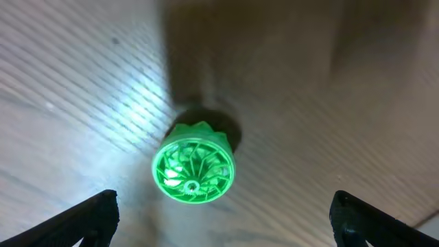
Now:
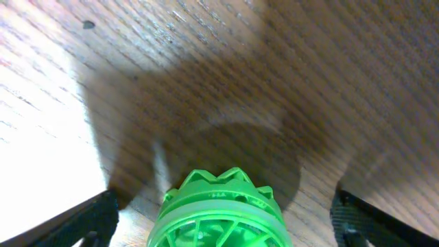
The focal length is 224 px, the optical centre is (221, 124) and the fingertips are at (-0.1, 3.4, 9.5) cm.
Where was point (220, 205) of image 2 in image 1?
[191, 135]
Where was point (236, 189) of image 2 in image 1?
[201, 129]
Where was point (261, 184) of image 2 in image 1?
[218, 130]
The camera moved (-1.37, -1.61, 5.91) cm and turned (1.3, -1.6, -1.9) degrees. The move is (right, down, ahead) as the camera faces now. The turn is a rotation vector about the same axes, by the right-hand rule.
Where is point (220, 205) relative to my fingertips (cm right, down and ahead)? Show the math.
Same point in image 1: (191, 135)
Lens distortion: small
Without the rotation = (191, 135) rotated by (-1.3, 1.6, 1.9) degrees = (197, 139)
Disparity in y = 139 − 205 = -66 px
Pixels from centre = 139 − 124 = 15 px
Depth = (focal length × move down − pixels from centre × move ahead) ÷ disparity = (224 × (-1.61) − 15 × 5.91) ÷ (-66) = (-360.64 − 88.65) ÷ (-66) = -449.29 ÷ (-66) = 6.8 cm
Right of the camera = (x − centre x) × depth ÷ focal length = (220 − 221) × 6.8 ÷ 224 = 0.0 cm
Down from the camera = (y − centre y) × depth ÷ focal length = (205 − 124) × 6.8 ÷ 224 = 2.5 cm
Offset = (right, down, depth) − fingertips = (0.0, 2.5, 6.8) − (-0.1, 3.4, 9.5) = (0.1, -0.9, -2.7) cm
Between the fingers? no
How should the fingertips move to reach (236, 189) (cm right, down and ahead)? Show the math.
Same point in image 1: (201, 129)
Lens distortion: small
Without the rotation = (201, 129) rotated by (-1.3, 1.6, 1.9) degrees = (207, 134)
Disparity in y = 134 − 189 = -55 px
Pixels from centre = 134 − 124 = 10 px
Depth = (focal length × move down − pixels from centre × move ahead) ÷ disparity = (224 × (-1.61) − 10 × 5.91) ÷ (-55) = (-360.64 − 59.1) ÷ (-55) = -419.74 ÷ (-55) = 7.6 cm
Right of the camera = (x − centre x) × depth ÷ focal length = (236 − 221) × 7.6 ÷ 224 = 0.5 cm
Down from the camera = (y − centre y) × depth ÷ focal length = (189 − 124) × 7.6 ÷ 224 = 2.2 cm
Offset = (right, down, depth) − fingertips = (0.5, 2.2, 7.6) − (-0.1, 3.4, 9.5) = (0.6, -1.2, -1.9) cm
Between the fingers? no
